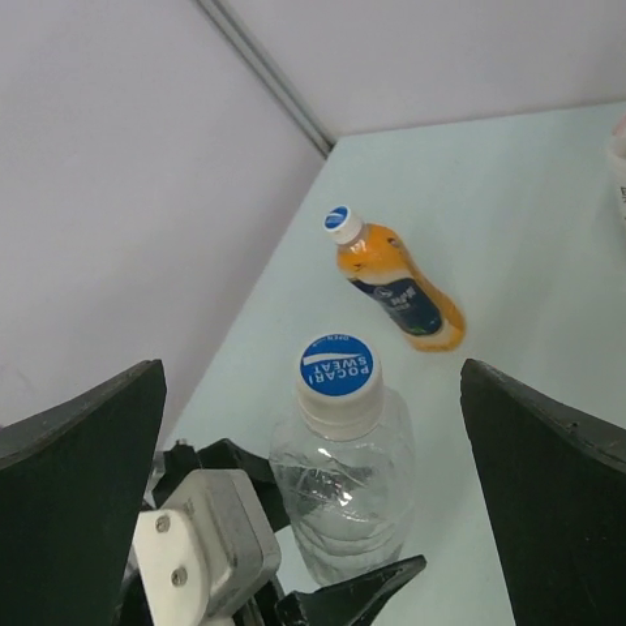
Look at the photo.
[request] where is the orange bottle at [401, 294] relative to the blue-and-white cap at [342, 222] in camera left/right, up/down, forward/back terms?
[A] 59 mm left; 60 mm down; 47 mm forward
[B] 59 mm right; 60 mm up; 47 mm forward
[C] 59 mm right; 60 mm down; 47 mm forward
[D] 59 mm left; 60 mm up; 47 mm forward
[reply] [C]
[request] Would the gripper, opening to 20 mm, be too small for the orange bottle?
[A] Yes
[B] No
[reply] [A]
